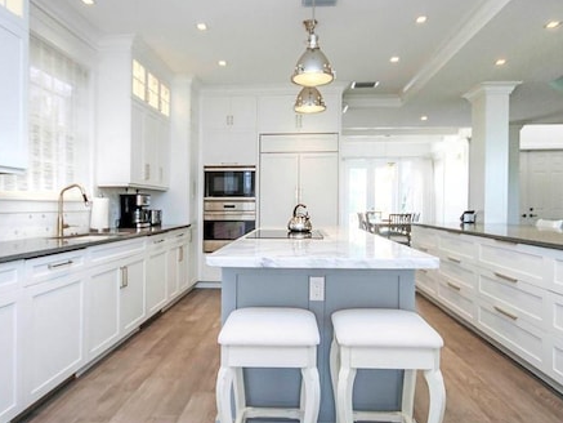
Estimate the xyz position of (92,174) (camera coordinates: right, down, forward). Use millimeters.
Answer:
(-1813, -347, 3729)

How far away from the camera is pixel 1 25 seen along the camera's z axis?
2125mm

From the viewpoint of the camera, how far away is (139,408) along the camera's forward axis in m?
2.18

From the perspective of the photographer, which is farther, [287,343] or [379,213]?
[379,213]

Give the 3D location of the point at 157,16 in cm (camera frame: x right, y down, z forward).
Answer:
(-108, -170, 345)

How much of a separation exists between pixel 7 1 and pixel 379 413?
2.93 m

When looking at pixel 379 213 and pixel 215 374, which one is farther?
pixel 379 213

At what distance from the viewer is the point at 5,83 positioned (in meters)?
2.16

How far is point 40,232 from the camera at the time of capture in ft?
9.64

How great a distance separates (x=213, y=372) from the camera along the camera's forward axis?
2677 mm

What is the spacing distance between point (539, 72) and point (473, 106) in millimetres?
954

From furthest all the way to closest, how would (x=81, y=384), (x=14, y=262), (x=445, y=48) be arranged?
(x=445, y=48), (x=81, y=384), (x=14, y=262)

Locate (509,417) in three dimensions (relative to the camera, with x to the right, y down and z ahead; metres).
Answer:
(1.24, 1.12, 2.14)

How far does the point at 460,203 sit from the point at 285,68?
6.95 meters

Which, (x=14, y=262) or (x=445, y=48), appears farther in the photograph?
(x=445, y=48)

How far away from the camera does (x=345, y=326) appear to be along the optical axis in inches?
60.8

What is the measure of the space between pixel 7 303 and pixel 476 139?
5178mm

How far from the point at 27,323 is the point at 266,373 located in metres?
1.24

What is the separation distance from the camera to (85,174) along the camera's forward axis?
365cm

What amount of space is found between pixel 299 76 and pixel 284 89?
9.41 feet

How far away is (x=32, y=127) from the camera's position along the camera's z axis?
2967mm

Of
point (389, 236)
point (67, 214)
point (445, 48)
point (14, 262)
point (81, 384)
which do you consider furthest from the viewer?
point (389, 236)

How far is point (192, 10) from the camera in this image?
3.36 metres
